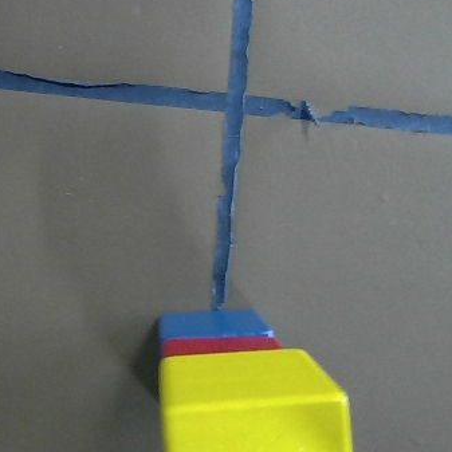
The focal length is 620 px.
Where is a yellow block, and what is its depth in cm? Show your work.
Position in the image: (255, 421)
Opposite edges: (164, 431), (349, 419)
Span in pixels = sqrt((349 - 164)^2 + (431 - 419)^2) = 185 px
Actual span: about 5.7 cm
Depth = focal length * actual span / span in pixels = 620 * 5.7 / 185 = 19.1 cm
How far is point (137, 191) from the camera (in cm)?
31.5
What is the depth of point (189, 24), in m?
0.32
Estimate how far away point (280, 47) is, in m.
0.32
